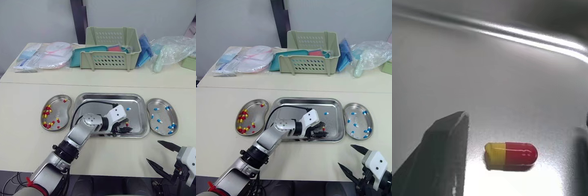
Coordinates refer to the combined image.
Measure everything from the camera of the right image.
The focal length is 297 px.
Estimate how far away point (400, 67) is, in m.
0.118
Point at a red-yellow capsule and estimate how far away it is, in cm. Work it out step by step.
Pixel: (510, 154)
Endpoints: (486, 154), (537, 154)
Span in pixels = 537 - 486 = 51 px
Real span: about 1.7 cm
Depth = focal length * real span / span in pixels = 297 * 1.7 / 51 = 9.9 cm
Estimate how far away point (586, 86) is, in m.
0.121
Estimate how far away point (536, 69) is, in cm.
12.4
